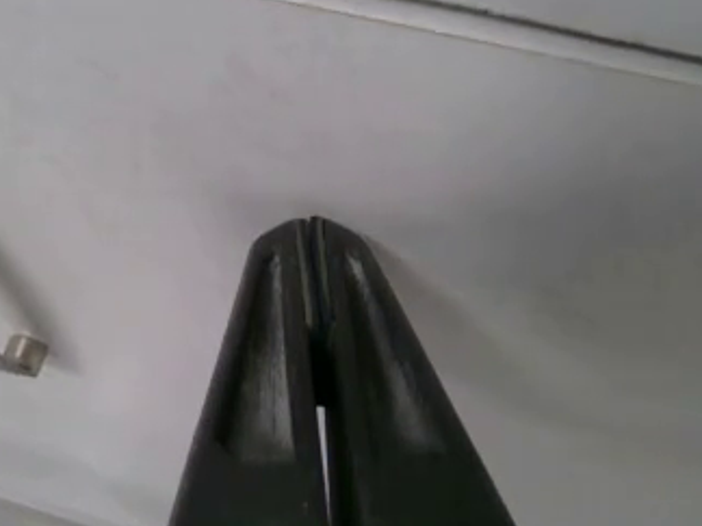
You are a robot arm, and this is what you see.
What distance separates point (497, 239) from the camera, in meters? approximately 0.148 m
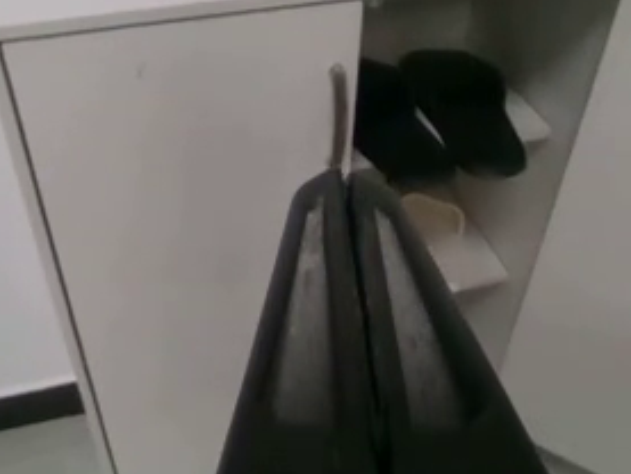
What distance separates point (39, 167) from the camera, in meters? approximately 0.579 m
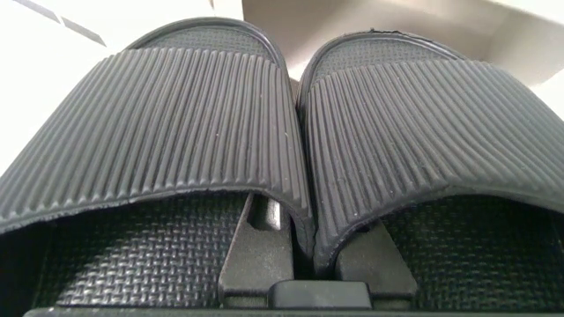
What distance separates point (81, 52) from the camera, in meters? approximately 1.292 m
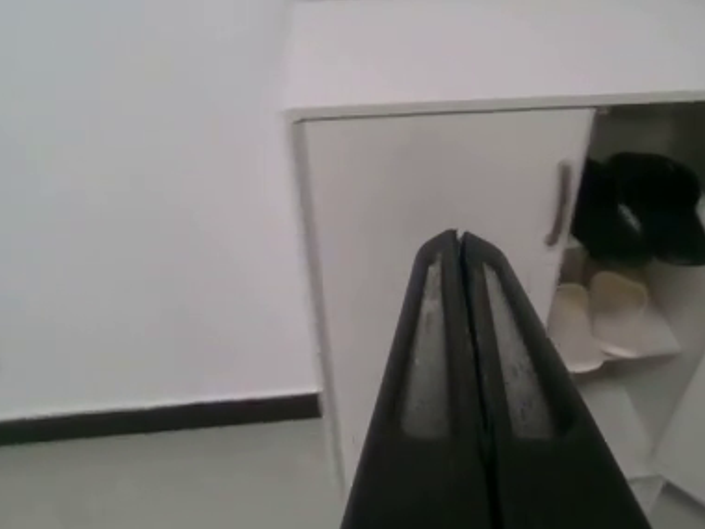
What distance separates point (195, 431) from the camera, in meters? approximately 1.316 m
